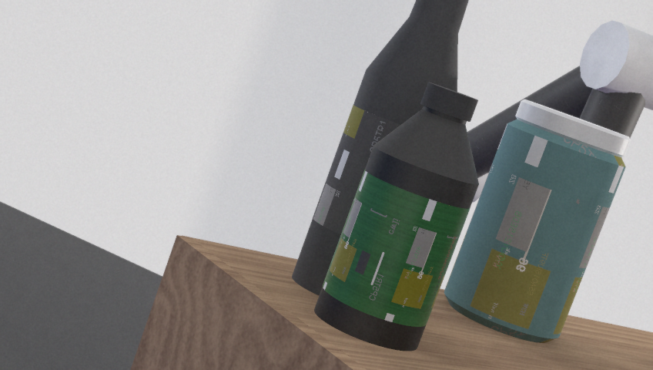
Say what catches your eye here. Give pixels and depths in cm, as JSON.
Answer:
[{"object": "bottle", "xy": [403, 226], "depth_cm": 67.0}]

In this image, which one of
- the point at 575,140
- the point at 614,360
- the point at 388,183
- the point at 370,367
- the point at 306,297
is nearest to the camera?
the point at 370,367

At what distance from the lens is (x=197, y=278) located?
2.440ft

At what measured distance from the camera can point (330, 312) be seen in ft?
2.25

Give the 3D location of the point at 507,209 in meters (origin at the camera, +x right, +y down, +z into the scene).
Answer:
(0.122, 0.016, 0.827)

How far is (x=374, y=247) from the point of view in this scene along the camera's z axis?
67.4cm

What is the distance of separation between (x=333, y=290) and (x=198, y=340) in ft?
0.31

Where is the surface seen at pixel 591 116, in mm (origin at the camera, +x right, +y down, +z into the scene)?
(270, -70, 1251)

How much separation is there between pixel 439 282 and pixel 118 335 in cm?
421.8

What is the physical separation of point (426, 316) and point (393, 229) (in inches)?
2.33

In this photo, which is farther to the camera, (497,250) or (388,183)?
(497,250)

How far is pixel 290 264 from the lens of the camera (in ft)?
2.65

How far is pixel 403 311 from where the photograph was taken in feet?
2.23

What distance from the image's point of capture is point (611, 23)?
4.074ft

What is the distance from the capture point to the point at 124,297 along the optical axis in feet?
17.50

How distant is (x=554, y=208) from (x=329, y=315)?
0.20m

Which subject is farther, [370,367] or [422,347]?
[422,347]

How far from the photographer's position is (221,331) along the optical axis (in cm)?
71.2
